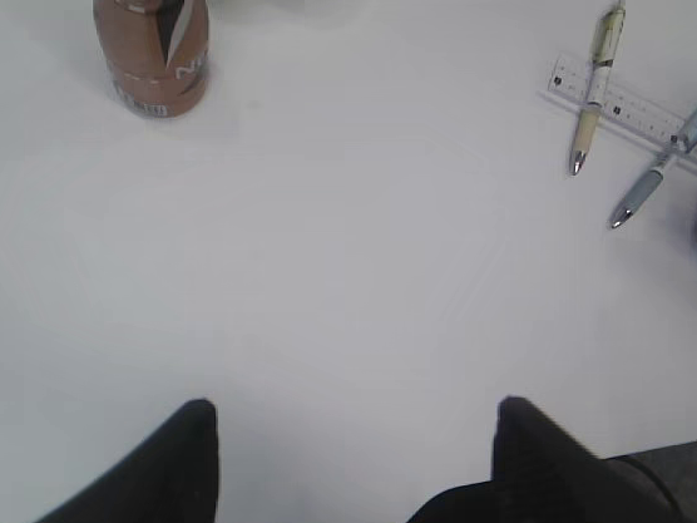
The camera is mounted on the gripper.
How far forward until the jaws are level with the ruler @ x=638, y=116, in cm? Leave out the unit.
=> 39.0
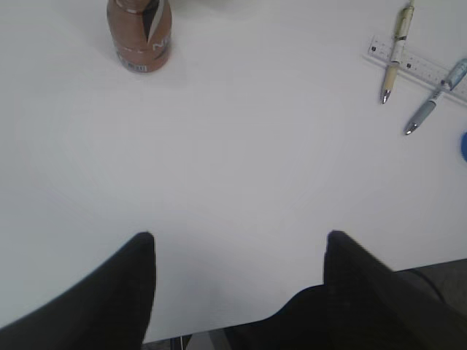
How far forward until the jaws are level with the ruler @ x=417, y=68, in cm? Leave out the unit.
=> 38.2
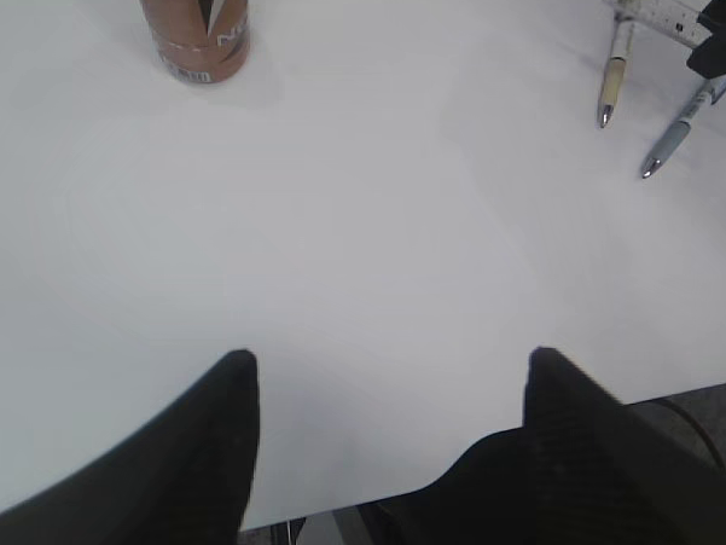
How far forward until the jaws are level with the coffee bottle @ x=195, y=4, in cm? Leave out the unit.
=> 21.9
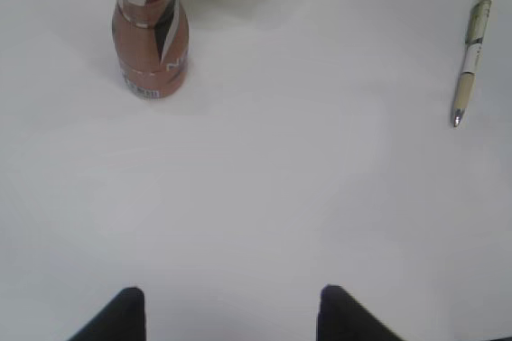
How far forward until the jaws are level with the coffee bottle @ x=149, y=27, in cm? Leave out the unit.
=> 21.8
